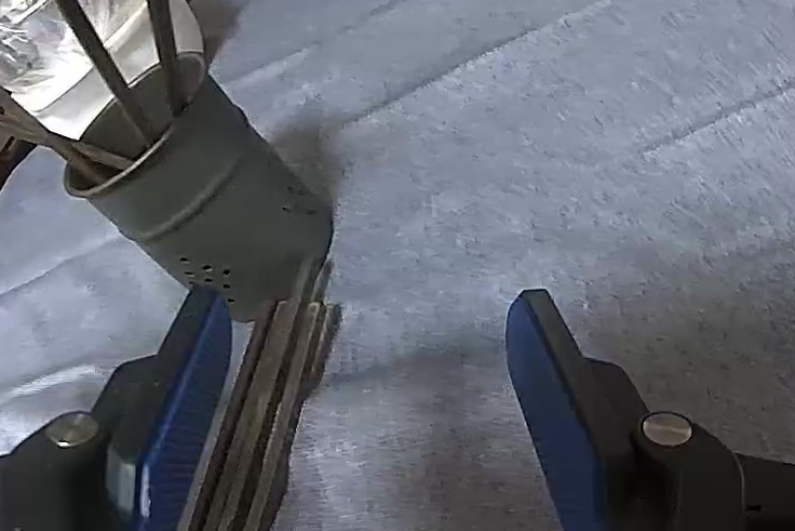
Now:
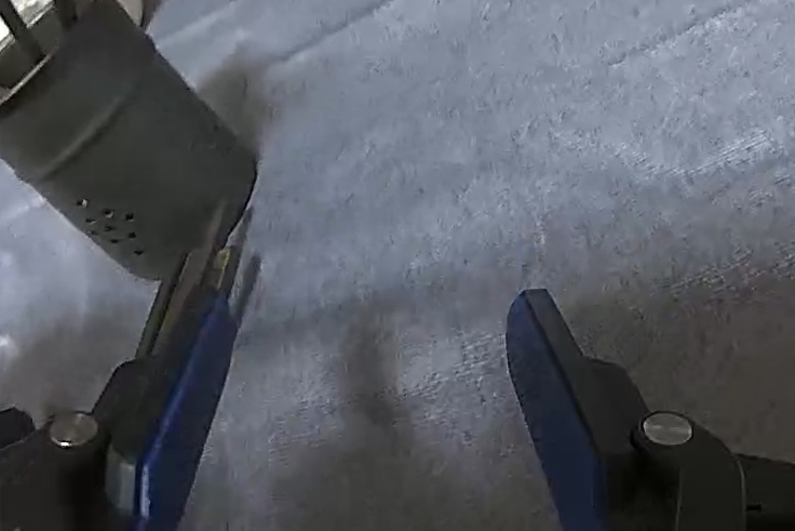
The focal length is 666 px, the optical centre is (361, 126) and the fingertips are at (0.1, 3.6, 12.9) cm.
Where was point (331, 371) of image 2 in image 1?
[411, 409]
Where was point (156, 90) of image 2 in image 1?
[254, 165]
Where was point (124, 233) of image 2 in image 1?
[220, 284]
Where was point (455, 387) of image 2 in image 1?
[517, 426]
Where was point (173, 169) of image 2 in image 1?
[265, 230]
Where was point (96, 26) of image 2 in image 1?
[203, 111]
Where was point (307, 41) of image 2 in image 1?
[375, 104]
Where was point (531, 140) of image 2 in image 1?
[578, 216]
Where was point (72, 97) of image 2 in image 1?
[182, 173]
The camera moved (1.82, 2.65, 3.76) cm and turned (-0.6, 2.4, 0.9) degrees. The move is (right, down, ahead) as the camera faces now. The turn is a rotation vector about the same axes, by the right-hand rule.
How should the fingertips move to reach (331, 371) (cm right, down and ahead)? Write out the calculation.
In image 1: (411, 409)
Lens distortion: too large to triangulate
Depth ≈ 18.4 cm
Right of the camera ≈ -0.9 cm
Down from the camera ≈ 7.1 cm
From the fingertips = (right, down, depth) - fingertips = (-0.9, 7.1, 18.4) - (0.1, 3.6, 12.9) = (-1.0, 3.5, 5.5) cm
Between the fingers? no
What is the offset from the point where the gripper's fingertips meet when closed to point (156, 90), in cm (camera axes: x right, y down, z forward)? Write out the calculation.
In image 1: (254, 165)
Lens distortion: too large to triangulate
Depth ≈ 23.3 cm
Right of the camera ≈ -7.4 cm
Down from the camera ≈ -1.3 cm
From the fingertips = (right, down, depth) - fingertips = (-7.4, -1.3, 23.3) - (0.1, 3.6, 12.9) = (-7.5, -4.9, 10.4) cm
Between the fingers? no
